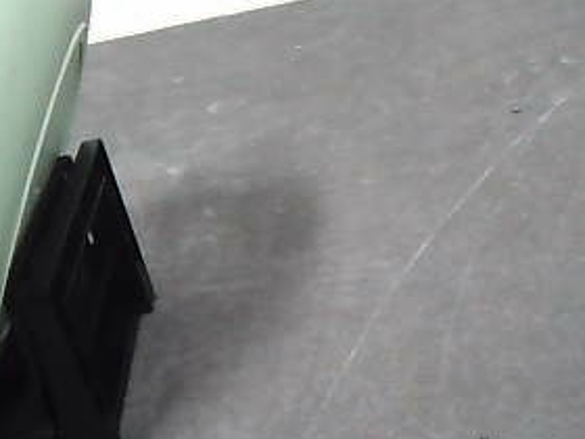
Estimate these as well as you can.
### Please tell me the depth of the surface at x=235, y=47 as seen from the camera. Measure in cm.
approx. 69 centimetres

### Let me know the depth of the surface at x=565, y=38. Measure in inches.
approx. 23 inches

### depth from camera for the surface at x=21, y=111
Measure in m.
approx. 0.25 metres

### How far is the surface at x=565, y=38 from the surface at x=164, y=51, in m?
approx. 0.29 metres

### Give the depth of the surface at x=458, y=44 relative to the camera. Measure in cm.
approx. 60 centimetres

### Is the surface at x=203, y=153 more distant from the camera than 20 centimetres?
yep

